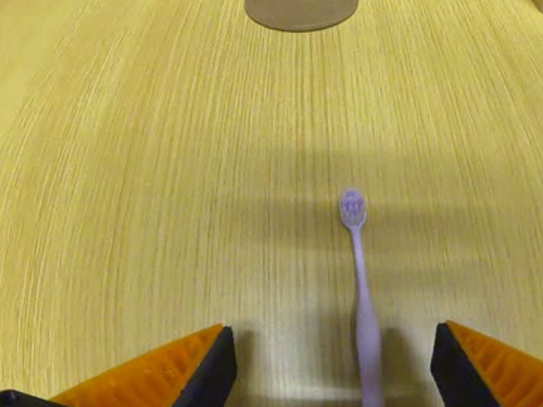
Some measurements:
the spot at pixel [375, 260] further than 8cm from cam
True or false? True.
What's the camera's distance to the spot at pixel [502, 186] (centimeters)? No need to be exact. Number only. 17
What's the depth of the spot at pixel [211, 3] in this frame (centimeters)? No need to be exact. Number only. 24
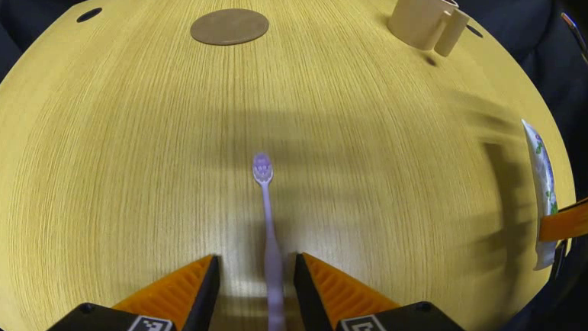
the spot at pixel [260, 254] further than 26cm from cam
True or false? False.
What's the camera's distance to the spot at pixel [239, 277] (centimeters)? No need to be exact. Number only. 14
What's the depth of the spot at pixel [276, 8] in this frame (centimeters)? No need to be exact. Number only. 26
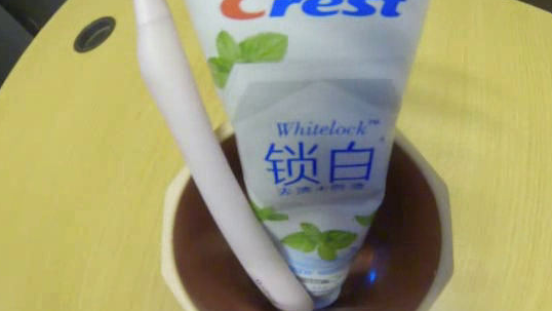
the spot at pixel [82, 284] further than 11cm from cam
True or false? True.
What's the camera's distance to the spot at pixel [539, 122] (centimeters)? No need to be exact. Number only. 21
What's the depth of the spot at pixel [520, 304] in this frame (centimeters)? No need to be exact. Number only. 16
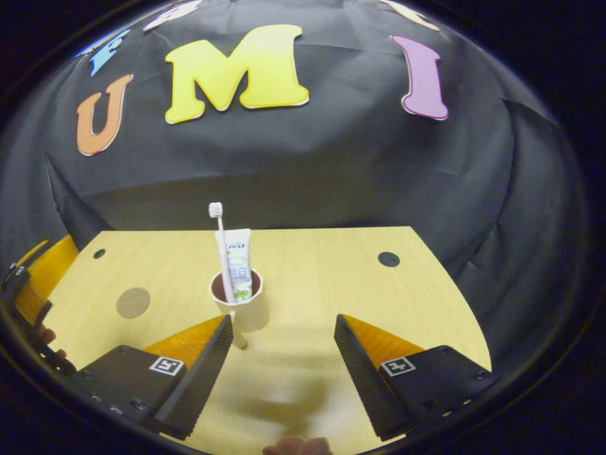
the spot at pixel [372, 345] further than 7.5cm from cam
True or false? True.
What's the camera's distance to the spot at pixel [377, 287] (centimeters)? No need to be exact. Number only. 38
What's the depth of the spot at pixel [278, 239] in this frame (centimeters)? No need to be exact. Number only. 53
